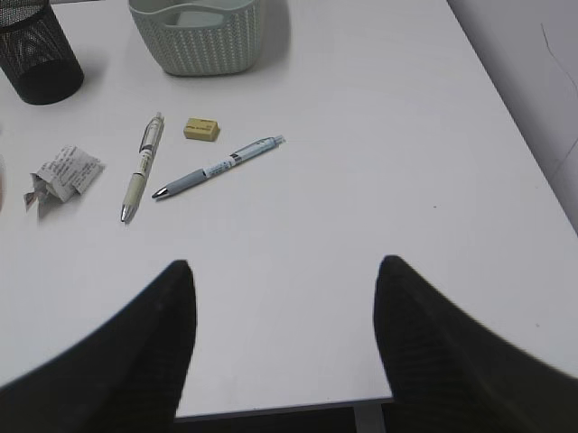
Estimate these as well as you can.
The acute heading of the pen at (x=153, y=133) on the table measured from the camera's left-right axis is 89°.
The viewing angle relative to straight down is 35°.
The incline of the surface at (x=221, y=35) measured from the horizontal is 83°.
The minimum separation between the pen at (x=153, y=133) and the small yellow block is 1.1 inches.
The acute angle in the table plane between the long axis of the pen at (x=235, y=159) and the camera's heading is 62°.
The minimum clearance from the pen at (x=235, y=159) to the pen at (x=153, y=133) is 0.5 inches.
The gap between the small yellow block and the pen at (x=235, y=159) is 1.3 inches.
